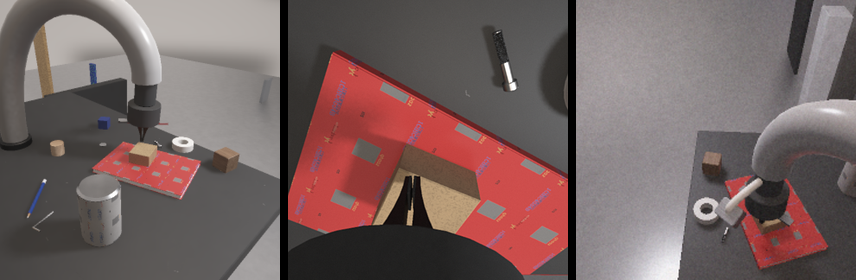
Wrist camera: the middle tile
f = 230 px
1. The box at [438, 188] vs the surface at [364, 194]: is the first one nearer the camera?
yes
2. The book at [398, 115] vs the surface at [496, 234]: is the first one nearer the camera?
yes
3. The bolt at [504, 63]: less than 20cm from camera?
yes
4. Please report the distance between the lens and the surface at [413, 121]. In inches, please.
6in
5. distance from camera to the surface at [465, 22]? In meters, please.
0.13m
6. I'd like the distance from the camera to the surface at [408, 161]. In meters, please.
0.14m
